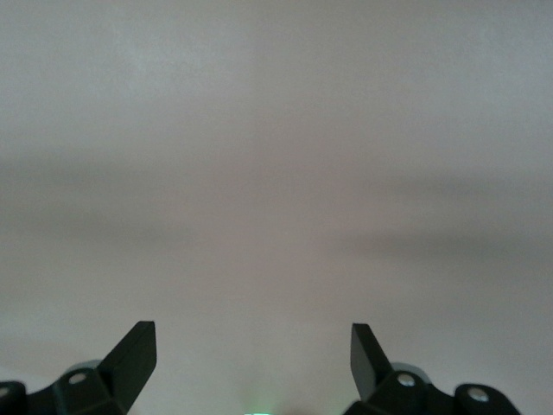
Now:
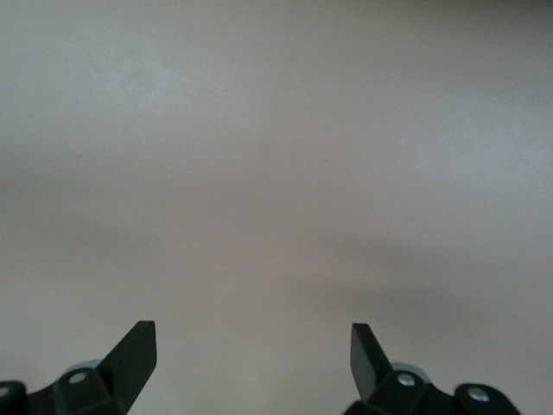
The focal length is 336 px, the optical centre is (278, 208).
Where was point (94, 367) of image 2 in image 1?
on the gripper
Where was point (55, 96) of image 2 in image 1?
[40, 101]
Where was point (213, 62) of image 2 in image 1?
[185, 32]
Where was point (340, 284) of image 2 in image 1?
[360, 247]
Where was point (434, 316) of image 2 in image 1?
[468, 266]
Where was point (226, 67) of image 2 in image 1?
[199, 34]
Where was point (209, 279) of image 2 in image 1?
[226, 259]
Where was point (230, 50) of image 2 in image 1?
[199, 15]
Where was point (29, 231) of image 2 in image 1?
[51, 237]
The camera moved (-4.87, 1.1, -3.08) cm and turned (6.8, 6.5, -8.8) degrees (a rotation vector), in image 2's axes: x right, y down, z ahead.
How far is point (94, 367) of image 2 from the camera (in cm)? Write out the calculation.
Same point in image 1: it moves with the camera, so can't triangulate
Depth ~ 11.1 cm
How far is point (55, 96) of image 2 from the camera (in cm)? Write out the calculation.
Same point in image 1: (40, 101)
Lens distortion: small
With the camera's turn undone = (40, 101) rotated by (-6.8, -6.5, 8.8) degrees = (6, 97)
Parallax in x = 6 - 55 = -49 px
Pixels from centre = 6 - 278 = -272 px
Depth = (focal length * move right - pixels from centre * move ahead) / parallax = (336 * (-4.87) - (-272) * (-3.08)) / (-49) = (-1636.32 - 837.76) / (-49) = -2474.08 / (-49) = 50.5 cm
